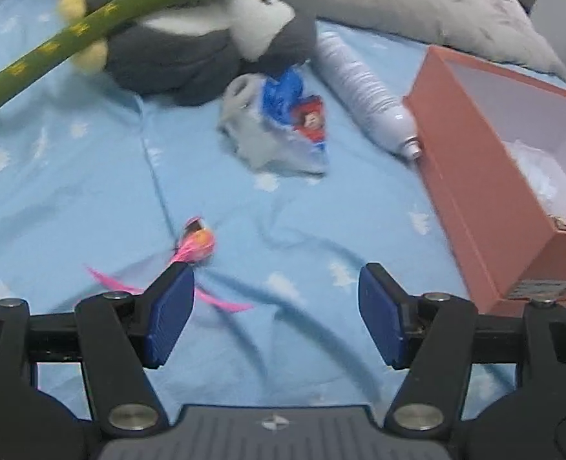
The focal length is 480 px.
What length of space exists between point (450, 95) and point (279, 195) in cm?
23.8

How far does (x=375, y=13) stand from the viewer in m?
0.78

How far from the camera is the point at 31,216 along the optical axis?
0.35 meters

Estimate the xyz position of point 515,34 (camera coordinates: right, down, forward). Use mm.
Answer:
(583, -467, 1035)

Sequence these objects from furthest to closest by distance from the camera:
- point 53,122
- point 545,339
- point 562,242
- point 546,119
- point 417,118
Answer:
point 546,119, point 417,118, point 53,122, point 562,242, point 545,339

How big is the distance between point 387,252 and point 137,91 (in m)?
0.31

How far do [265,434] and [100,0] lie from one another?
0.55 m

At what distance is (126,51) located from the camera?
0.45 m

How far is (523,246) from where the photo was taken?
0.38 m

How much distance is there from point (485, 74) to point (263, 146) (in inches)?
13.93

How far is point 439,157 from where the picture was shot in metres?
0.53

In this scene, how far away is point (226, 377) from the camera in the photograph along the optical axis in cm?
32.6

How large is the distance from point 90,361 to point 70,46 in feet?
1.39

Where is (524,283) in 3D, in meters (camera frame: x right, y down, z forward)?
(0.213, 0.053, 0.391)

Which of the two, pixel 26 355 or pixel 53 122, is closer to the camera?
pixel 26 355

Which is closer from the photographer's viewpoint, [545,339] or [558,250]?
[545,339]

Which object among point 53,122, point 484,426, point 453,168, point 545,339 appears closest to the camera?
point 484,426

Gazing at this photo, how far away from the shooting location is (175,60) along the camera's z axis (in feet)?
1.57

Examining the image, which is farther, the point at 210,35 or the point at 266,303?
the point at 210,35

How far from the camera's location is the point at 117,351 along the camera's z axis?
81 millimetres

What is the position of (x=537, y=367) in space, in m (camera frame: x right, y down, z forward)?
(0.043, 0.025, 0.072)

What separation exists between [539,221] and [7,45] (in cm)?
60.5

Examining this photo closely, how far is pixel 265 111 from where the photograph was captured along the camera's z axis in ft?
1.66
